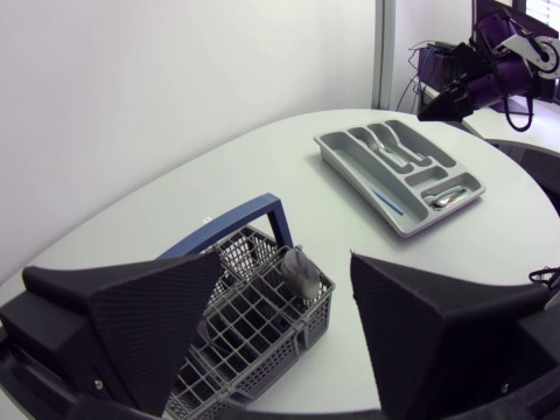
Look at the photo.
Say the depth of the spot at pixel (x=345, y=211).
Approx. 20.4 inches
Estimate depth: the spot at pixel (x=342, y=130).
Approx. 26.1 inches
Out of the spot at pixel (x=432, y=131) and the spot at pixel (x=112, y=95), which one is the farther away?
The spot at pixel (x=432, y=131)
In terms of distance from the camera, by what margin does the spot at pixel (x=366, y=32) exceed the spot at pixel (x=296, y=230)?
Approx. 19.2 inches
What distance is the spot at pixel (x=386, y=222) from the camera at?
Approx. 19.0 inches
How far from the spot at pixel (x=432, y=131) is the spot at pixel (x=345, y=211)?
Approx. 20.1 inches
